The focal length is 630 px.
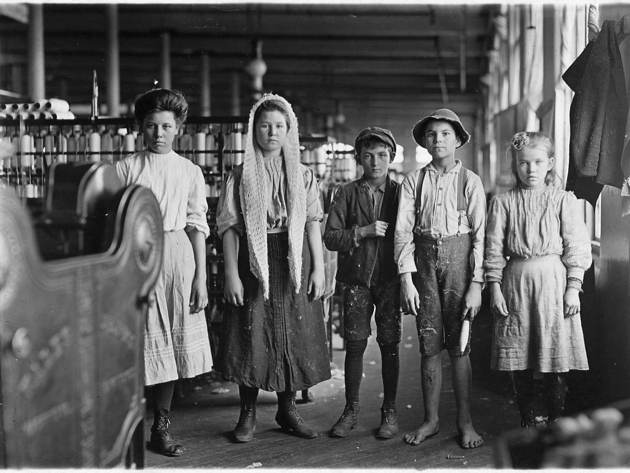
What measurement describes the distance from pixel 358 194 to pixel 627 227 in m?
1.21

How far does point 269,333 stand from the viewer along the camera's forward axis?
2.82m

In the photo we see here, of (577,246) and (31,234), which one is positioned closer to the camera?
(31,234)

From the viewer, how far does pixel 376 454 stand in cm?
265

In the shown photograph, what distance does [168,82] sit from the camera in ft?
30.6

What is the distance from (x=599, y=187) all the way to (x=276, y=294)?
1.54 m

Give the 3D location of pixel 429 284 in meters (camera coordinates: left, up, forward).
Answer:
(-0.50, -0.21, 2.76)

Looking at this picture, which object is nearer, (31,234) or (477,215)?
(31,234)

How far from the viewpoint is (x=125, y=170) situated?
2665 mm

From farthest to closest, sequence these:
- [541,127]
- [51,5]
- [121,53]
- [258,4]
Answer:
1. [121,53]
2. [541,127]
3. [258,4]
4. [51,5]

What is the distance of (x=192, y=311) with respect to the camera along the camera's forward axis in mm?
2717

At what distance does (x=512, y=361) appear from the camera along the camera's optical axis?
2661 mm

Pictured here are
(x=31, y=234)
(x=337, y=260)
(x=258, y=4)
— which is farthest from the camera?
(x=337, y=260)

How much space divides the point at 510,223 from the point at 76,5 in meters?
1.98

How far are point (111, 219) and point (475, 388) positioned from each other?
258cm

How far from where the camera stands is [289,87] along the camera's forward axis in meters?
12.9

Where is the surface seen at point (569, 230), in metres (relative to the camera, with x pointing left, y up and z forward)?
(-1.06, 0.02, 2.63)

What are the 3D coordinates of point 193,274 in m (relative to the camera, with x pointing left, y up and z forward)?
(0.53, -0.17, 2.76)

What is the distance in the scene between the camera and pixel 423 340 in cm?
279

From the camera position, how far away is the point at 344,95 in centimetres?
1450

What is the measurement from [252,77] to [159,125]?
19.3 ft

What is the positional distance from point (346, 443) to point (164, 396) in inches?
32.1
